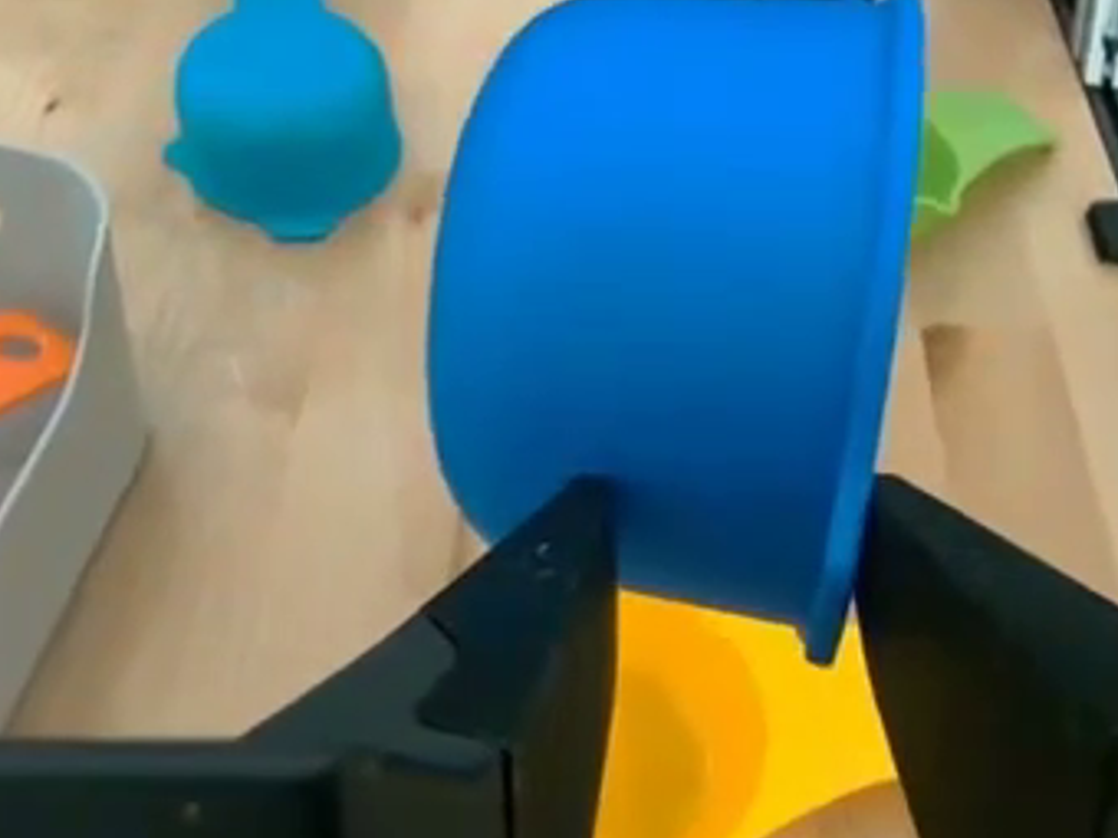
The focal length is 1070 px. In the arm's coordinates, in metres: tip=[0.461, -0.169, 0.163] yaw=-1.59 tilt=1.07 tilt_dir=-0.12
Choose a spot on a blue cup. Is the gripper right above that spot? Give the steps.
Blue cup: at (675, 221)
Going straight down, the gripper lands at: (728, 538)
Error right in the image ≈ -0.010 m
Error up in the image ≈ 0.019 m
Image right, in the arm's axes = (cos(yaw), sin(yaw)) = (cos(-1.59), sin(-1.59)) = (-0.019, -1.000)
Image up, in the arm's axes = (-sin(yaw), cos(yaw)) = (1.000, -0.019)
Move = error right × image right + error up × image up = -0.010 × (-0.019, -1.000) + 0.019 × (1.000, -0.019) = (0.019, 0.010) m
Target = tip + move = (0.461, -0.169) + (0.019, 0.010) = (0.480, -0.159) m
Length of the move = √(0.019² + 0.010²) = 0.021 m
Lined up (within 0.02 m)? 0.021 ≥ 0.02, so no
